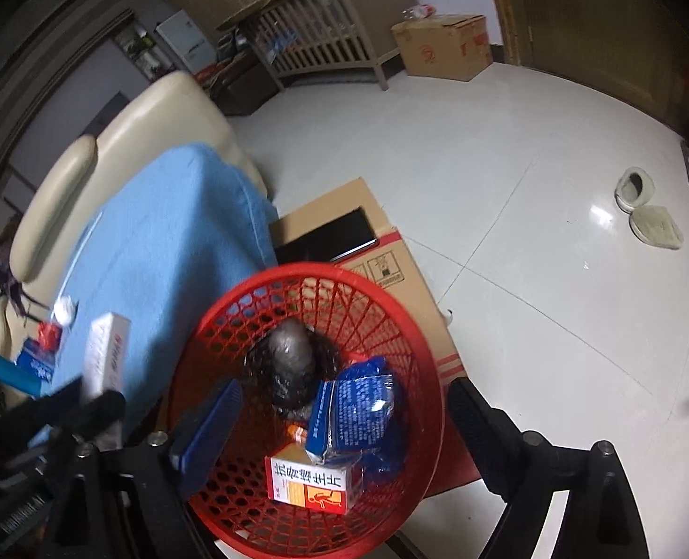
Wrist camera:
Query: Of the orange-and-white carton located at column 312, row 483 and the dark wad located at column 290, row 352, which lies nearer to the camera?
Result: Closer: the orange-and-white carton
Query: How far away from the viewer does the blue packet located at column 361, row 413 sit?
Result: 0.210 m.
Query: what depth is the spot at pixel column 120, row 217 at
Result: It's roughly 0.455 m from the lens.
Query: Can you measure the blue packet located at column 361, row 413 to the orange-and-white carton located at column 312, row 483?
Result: About 0.082 m apart.
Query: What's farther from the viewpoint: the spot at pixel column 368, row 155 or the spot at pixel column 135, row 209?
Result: the spot at pixel column 368, row 155
